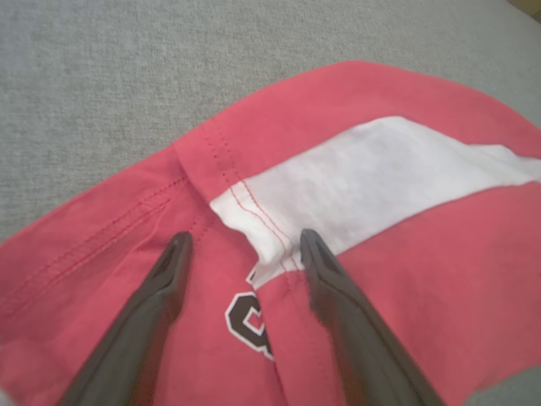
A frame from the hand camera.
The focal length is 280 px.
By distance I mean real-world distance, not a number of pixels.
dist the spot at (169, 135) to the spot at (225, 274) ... 59 mm
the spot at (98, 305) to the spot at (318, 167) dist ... 91 mm
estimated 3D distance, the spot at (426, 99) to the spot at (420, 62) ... 91 mm
